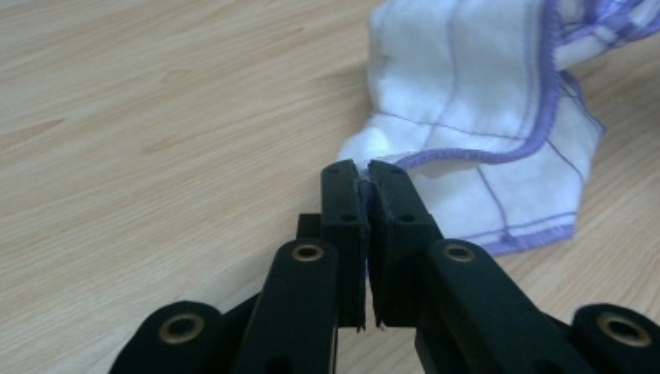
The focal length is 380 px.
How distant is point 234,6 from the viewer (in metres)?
0.31

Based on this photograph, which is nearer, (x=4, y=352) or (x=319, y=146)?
(x=4, y=352)

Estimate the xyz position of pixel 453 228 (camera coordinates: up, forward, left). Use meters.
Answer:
(-0.020, 0.185, -0.060)

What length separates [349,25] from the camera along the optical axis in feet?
0.97

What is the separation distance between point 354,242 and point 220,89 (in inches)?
7.93

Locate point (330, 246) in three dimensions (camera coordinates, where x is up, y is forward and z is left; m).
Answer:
(-0.012, 0.074, 0.000)

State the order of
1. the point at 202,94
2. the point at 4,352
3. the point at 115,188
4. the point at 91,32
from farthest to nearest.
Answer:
the point at 91,32, the point at 202,94, the point at 115,188, the point at 4,352

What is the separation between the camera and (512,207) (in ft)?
0.62

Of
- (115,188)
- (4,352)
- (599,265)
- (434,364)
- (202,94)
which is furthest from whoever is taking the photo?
(202,94)

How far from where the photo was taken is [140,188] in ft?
0.66

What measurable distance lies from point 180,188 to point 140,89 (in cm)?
9.2

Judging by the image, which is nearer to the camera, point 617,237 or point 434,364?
point 434,364

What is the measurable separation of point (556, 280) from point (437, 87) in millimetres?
109

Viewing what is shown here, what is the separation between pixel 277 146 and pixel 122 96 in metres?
0.11

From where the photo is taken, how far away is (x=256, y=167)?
211mm

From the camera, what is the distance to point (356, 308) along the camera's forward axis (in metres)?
0.08

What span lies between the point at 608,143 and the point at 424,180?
122 mm

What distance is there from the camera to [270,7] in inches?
12.14

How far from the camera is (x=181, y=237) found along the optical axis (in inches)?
7.29

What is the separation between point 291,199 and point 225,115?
0.08m

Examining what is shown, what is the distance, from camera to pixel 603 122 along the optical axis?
234 millimetres

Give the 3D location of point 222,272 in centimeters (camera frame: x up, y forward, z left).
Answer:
(-4.0, 17.5, 5.0)

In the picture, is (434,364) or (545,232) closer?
(434,364)
